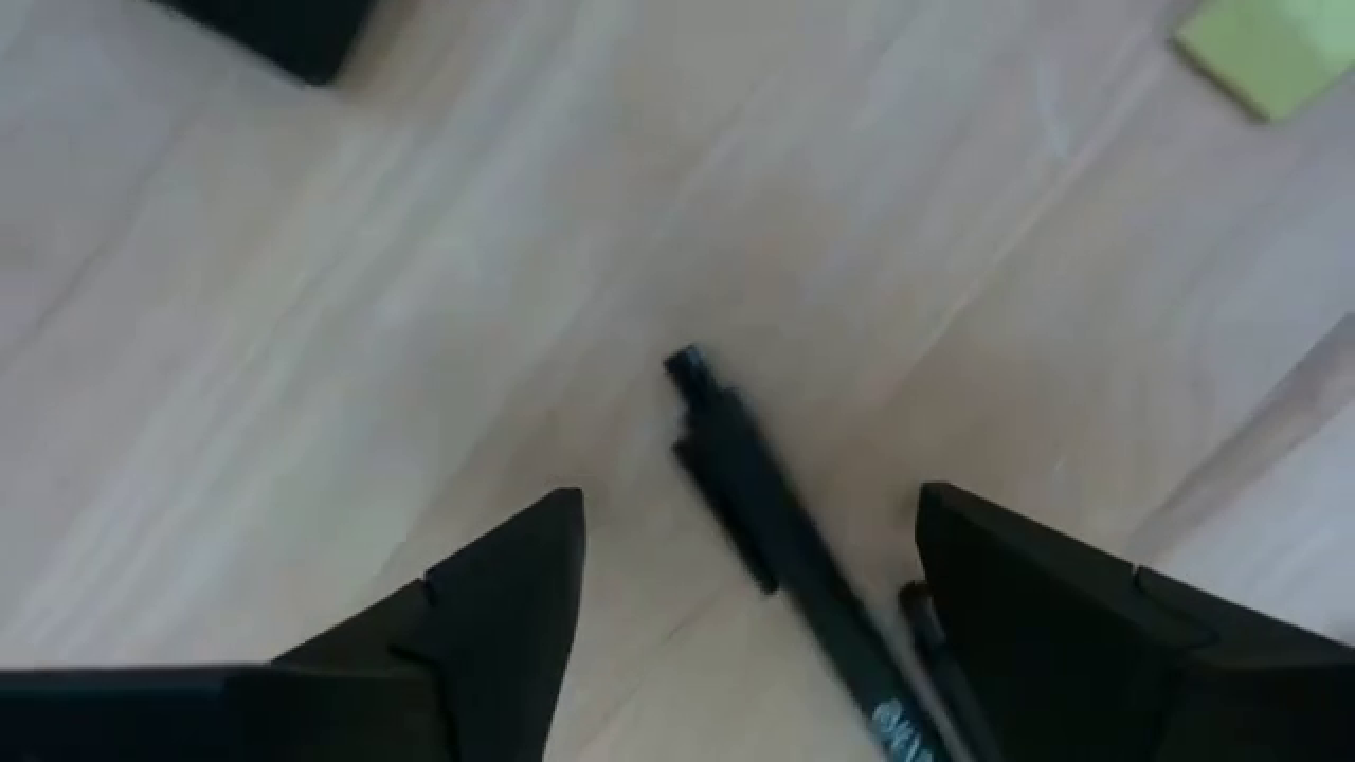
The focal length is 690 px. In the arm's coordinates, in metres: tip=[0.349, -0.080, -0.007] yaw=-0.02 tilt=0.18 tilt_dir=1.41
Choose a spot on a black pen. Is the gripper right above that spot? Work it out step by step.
Black pen: pixel (795, 549)
Where the gripper would land: (746, 510)
Error right in the image ≈ 0.007 m
Error up in the image ≈ -0.006 m
Image right, in the arm's axes = (cos(yaw), sin(yaw)) = (cos(-0.02), sin(-0.02)) = (1.000, -0.020)
Image up, in the arm's axes = (-sin(yaw), cos(yaw)) = (0.020, 1.000)
Move = error right * image right + error up * image up = 0.007 * (1.000, -0.020) + (-0.006) * (0.020, 1.000) = (0.007, -0.006) m
Target = tip + move = (0.349, -0.080) + (0.007, -0.006) = (0.356, -0.086) m
Length of the move = sqrt(0.007^2 + (-0.006)^2) = 0.009 m
Lined up (within 0.02 m)? 0.009 < 0.02, so yes
